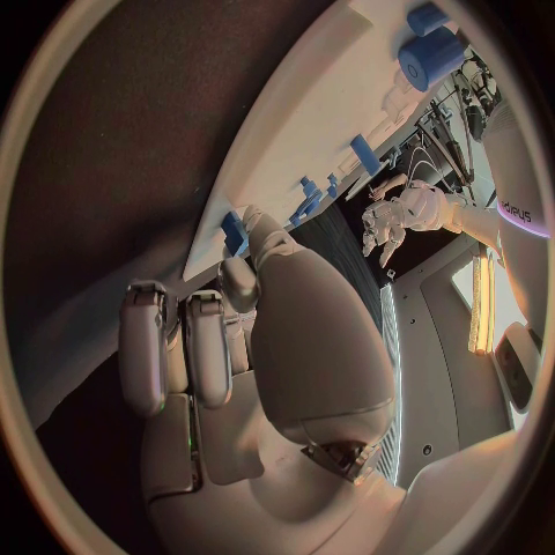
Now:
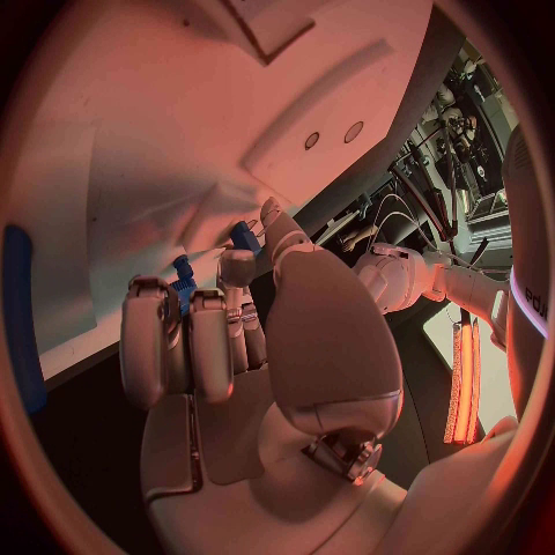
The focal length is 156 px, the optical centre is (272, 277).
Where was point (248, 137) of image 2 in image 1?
[372, 130]
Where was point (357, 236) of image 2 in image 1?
[387, 185]
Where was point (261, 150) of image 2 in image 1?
[374, 134]
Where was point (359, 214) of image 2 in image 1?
[389, 163]
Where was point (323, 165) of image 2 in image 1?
[384, 136]
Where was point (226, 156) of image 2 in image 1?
[366, 135]
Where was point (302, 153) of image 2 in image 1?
[382, 134]
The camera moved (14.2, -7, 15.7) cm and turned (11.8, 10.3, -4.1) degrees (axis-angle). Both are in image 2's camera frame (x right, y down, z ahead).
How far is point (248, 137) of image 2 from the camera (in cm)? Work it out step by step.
Same point in image 1: (372, 130)
Lens distortion: too large to triangulate
Depth by eye ~ 6.9 cm
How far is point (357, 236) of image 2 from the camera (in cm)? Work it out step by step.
Same point in image 1: (387, 185)
Lens distortion: too large to triangulate
Depth by eye ~ 156.8 cm
